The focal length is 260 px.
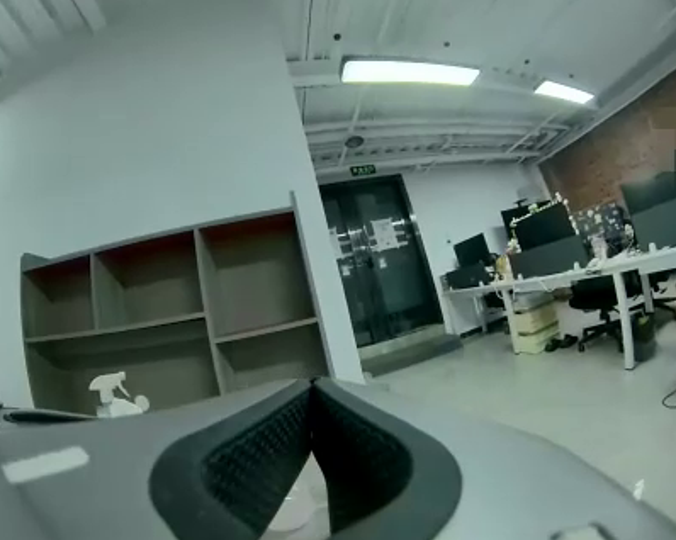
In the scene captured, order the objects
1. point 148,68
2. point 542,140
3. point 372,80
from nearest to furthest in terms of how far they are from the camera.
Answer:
point 148,68
point 372,80
point 542,140

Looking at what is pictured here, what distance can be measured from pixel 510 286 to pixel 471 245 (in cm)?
82.0

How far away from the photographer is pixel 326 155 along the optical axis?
3.108 meters

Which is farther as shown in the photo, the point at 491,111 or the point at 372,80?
the point at 491,111

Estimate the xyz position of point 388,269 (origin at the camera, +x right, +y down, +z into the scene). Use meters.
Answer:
(0.716, -0.011, 3.638)

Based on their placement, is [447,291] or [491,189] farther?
[491,189]

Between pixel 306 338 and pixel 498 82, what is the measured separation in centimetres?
313.4

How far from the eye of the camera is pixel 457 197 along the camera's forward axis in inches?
149.45

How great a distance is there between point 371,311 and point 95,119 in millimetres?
3401

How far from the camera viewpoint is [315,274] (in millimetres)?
739

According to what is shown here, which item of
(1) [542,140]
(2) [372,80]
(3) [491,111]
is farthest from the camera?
(1) [542,140]

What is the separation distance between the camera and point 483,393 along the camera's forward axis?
1.845 metres

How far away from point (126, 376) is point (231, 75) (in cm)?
113.5

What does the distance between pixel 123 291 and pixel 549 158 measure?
5.932 metres

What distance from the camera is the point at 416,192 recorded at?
373.1 cm

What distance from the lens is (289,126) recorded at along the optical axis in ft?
2.657

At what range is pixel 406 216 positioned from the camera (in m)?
3.767

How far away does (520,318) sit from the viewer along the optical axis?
2.245 m

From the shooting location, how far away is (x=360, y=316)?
350.6cm

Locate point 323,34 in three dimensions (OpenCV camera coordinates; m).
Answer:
(-0.077, -1.744, 1.483)

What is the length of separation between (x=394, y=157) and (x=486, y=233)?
1.874 m

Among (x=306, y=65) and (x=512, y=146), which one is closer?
(x=306, y=65)

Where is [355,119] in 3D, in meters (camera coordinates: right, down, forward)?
(0.190, -1.452, 2.261)
